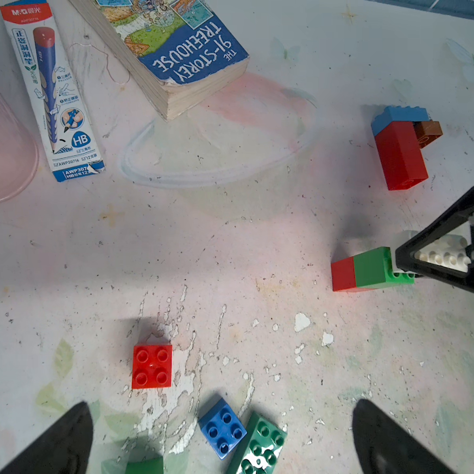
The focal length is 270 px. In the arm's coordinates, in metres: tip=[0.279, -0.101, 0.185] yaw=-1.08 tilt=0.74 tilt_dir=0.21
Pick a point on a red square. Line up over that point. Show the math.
Red square: at (153, 358)
Spot straight below the gripper: (178, 352)
Error right in the picture ≈ -0.025 m
Error up in the picture ≈ 0.000 m
Picture right, in the arm's axes = (cos(yaw), sin(yaw)) = (cos(-1.08), sin(-1.08)) = (0.471, -0.882)
Picture up, in the arm's axes = (-sin(yaw), cos(yaw)) = (0.882, 0.471)
Move = error right × picture right + error up × picture up = -0.025 × (0.471, -0.882) + 0.000 × (0.882, 0.471) = (-0.012, 0.022) m
New position = tip + move = (0.279, -0.101) + (-0.012, 0.022) = (0.267, -0.079) m
Distance to move = √((-0.012)² + 0.022²) = 0.025 m
Lined up before moving (within 0.02 m)? 0.025 ≥ 0.02, so no
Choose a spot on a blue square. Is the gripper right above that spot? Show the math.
Blue square: at (221, 427)
Spot straight below the gripper: (178, 352)
Error right in the picture ≈ 0.039 m
Error up in the picture ≈ -0.061 m
Picture right, in the arm's axes = (cos(yaw), sin(yaw)) = (cos(-1.08), sin(-1.08)) = (0.471, -0.882)
Picture up, in the arm's axes = (-sin(yaw), cos(yaw)) = (0.882, 0.471)
Move = error right × picture right + error up × picture up = 0.039 × (0.471, -0.882) + (-0.061) × (0.882, 0.471) = (-0.035, -0.063) m
New position = tip + move = (0.279, -0.101) + (-0.035, -0.063) = (0.244, -0.164) m
Distance to move = √((-0.035)² + (-0.063)²) = 0.072 m
Lined up (within 0.02 m)? 0.072 ≥ 0.02, so no
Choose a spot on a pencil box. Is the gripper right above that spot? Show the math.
Pencil box: at (61, 112)
Spot straight below the gripper: (178, 352)
Error right in the picture ≈ -0.128 m
Error up in the picture ≈ 0.220 m
Picture right, in the arm's axes = (cos(yaw), sin(yaw)) = (cos(-1.08), sin(-1.08)) = (0.471, -0.882)
Picture up, in the arm's axes = (-sin(yaw), cos(yaw)) = (0.882, 0.471)
Move = error right × picture right + error up × picture up = -0.128 × (0.471, -0.882) + 0.220 × (0.882, 0.471) = (0.134, 0.217) m
New position = tip + move = (0.279, -0.101) + (0.134, 0.217) = (0.413, 0.116) m
Distance to move = √(0.134² + 0.217²) = 0.255 m
Lined up (within 0.02 m)? 0.255 ≥ 0.02, so no
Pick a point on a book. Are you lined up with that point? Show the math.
Book: at (171, 42)
Spot straight below the gripper: (178, 352)
Error right in the picture ≈ -0.023 m
Error up in the picture ≈ 0.311 m
Picture right, in the arm's axes = (cos(yaw), sin(yaw)) = (cos(-1.08), sin(-1.08)) = (0.471, -0.882)
Picture up, in the arm's axes = (-sin(yaw), cos(yaw)) = (0.882, 0.471)
Move = error right × picture right + error up × picture up = -0.023 × (0.471, -0.882) + 0.311 × (0.882, 0.471) = (0.263, 0.167) m
New position = tip + move = (0.279, -0.101) + (0.263, 0.167) = (0.542, 0.066) m
Distance to move = √(0.263² + 0.167²) = 0.312 m
Lined up (within 0.02 m)? 0.312 ≥ 0.02, so no
